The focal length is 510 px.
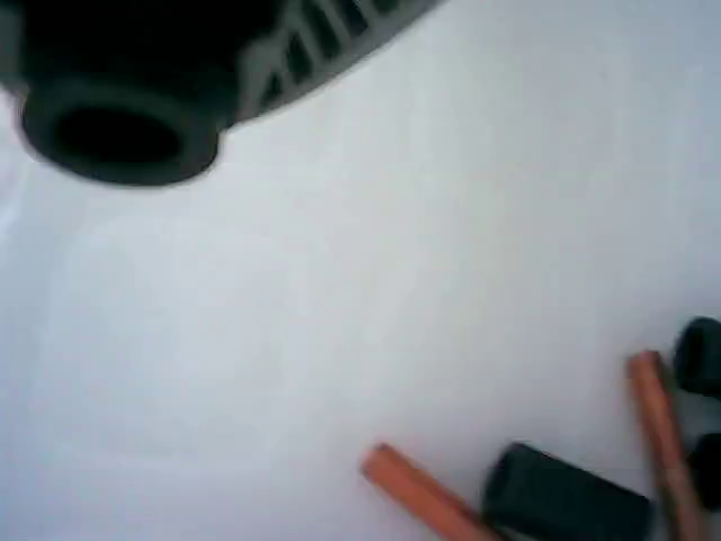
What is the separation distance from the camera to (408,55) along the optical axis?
23.6 cm

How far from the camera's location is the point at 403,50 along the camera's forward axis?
23.6 cm

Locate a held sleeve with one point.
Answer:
[117,130]
